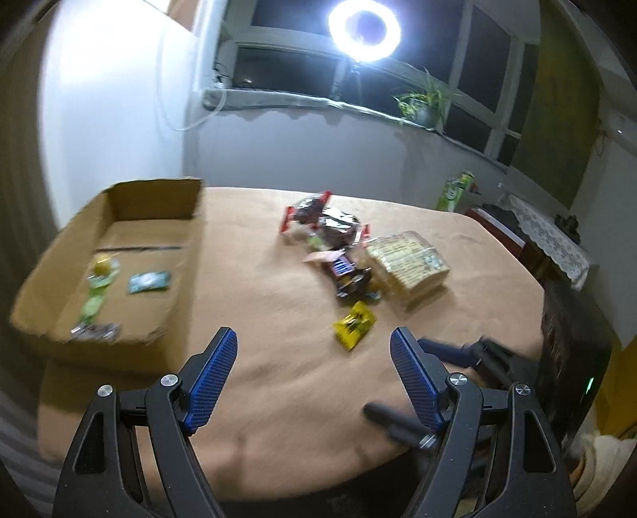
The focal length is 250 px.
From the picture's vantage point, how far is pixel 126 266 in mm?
230

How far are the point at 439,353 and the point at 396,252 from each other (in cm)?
13.9

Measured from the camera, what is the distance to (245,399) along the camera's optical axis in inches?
6.33

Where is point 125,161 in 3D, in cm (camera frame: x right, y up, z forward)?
(-34.0, 18.8, 31.8)

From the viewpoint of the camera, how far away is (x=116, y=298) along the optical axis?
193 millimetres

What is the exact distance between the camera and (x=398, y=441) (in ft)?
0.38

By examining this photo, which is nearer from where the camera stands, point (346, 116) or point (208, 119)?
point (208, 119)

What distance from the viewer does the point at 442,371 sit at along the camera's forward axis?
0.252 ft

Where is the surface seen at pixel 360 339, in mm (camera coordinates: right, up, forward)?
(45, -71, 225)

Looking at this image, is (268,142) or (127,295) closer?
(127,295)

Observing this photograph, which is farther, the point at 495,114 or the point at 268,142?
the point at 495,114

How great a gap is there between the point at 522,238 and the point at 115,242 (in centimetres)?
142.1

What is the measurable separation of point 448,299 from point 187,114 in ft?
2.84

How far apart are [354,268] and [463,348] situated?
0.14 meters

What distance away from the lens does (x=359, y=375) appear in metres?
0.19

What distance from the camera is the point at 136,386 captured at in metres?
0.14

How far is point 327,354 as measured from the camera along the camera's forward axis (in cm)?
20.7

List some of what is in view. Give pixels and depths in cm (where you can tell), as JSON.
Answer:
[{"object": "yellow snack packet", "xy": [354, 325], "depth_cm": 22.9}, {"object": "cardboard box", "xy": [159, 255], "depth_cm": 25.7}, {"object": "potted plant", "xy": [421, 106], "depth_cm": 73.7}, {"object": "tan cloth", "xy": [278, 378], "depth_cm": 18.1}, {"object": "teal packet", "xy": [149, 282], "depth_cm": 21.8}, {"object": "ring light", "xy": [364, 29]}]
